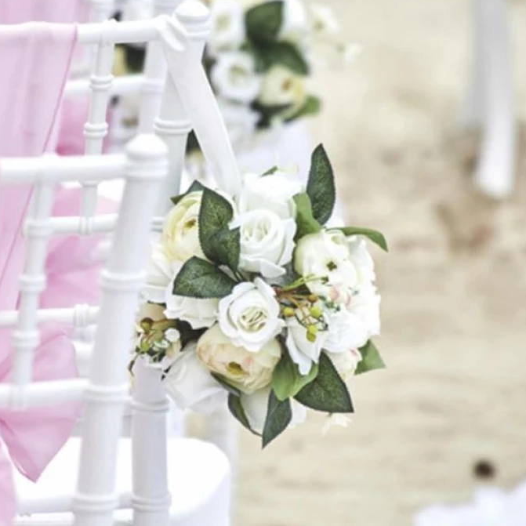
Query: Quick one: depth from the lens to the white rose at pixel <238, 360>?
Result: ~1.83 metres
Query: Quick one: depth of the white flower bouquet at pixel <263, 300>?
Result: ~1.82 metres
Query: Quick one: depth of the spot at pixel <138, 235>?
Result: ~1.63 metres
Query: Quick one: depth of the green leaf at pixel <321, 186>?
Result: ~1.86 metres
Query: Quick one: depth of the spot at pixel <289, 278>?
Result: ~1.84 metres
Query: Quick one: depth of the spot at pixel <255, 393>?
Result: ~1.87 metres
